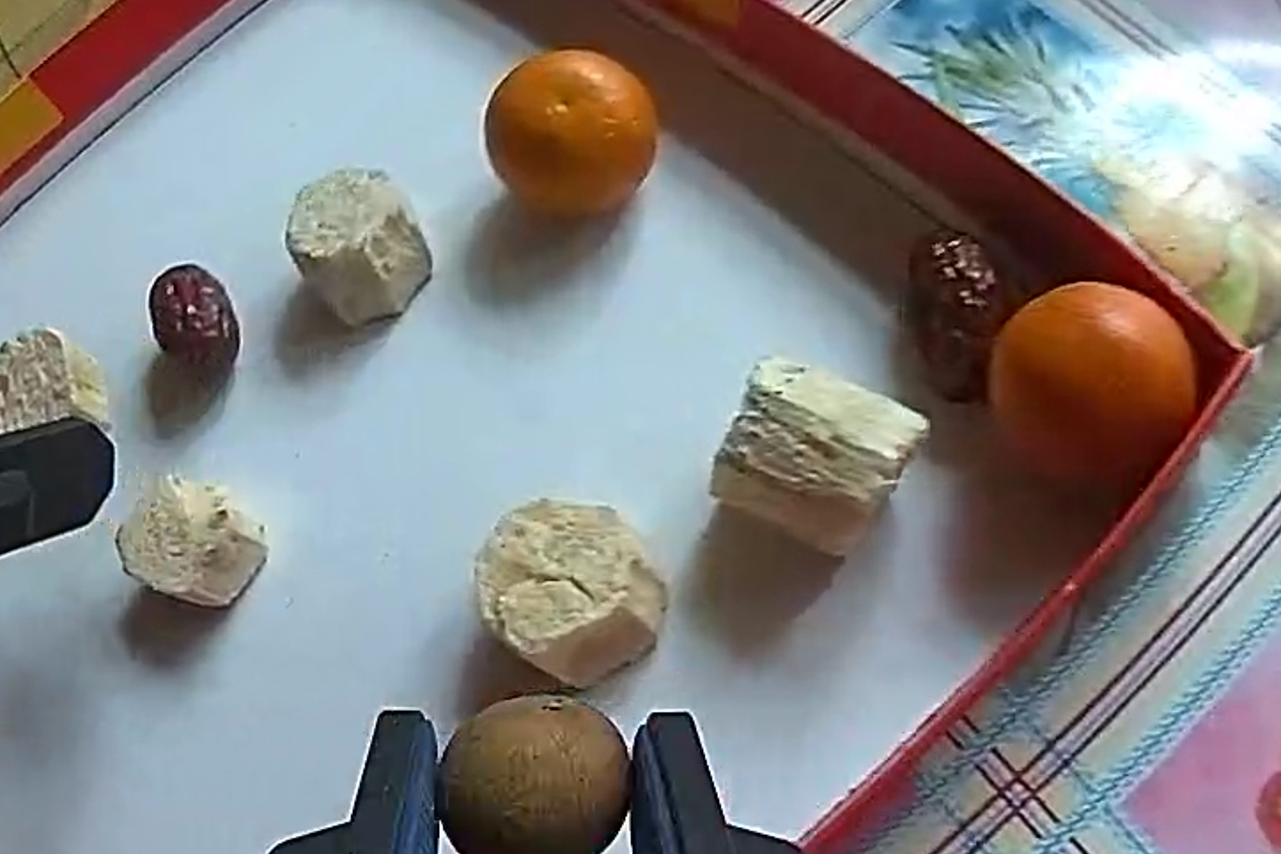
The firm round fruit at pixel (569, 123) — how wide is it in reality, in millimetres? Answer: About 33 mm
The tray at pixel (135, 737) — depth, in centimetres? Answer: About 19.9 cm
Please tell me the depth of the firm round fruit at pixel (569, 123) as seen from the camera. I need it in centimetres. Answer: About 19.6 cm
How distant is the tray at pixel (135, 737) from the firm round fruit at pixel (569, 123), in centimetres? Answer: About 14.4 cm
